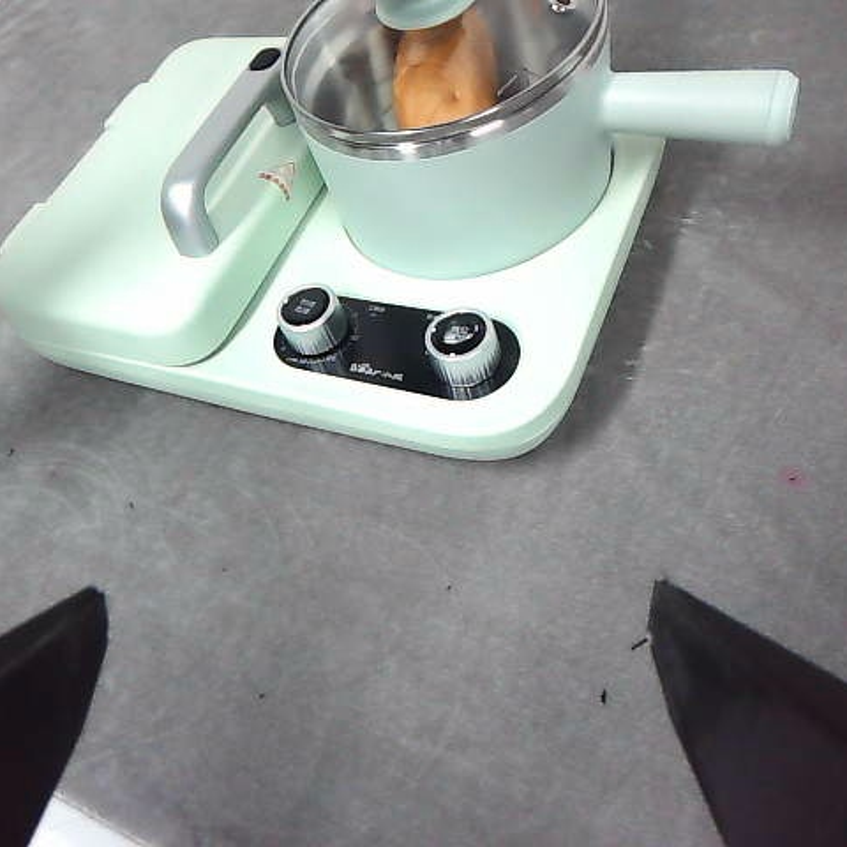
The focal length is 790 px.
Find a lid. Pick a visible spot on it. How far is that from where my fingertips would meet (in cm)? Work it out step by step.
Where the fingertips would meet: at (384, 611), depth ≈ 12.3 cm
Lid: at (346, 69), depth ≈ 41.6 cm
Ahead = object depth - fingertip depth = 41.6 - 12.3 = 29.3 cm
Right of the fingertips ≈ -1.7 cm
Down from the fingertips ≈ -21.3 cm
Total distance = sqrt(ahead^2 + right^2 + down^2) = sqrt(29.3^2 + (-1.7)^2 + (-21.3)^2) = 36.3 cm
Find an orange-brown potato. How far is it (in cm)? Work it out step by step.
Position in the image: (447, 60)
Opposite edges: (395, 79), (494, 57)
Apparent size = sqrt((494 - 395)^2 + (79 - 57)^2) = 101 px
True size ≈ 5.0 cm
Distance from the camera = focal length * true size / apparent size = 790 * 5.0 / 101 = 39.1 cm
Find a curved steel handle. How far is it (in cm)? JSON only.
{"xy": [254, 89], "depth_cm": 43.8}
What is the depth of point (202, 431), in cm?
47.8
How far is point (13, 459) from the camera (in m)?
0.51
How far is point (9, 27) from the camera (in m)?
0.91
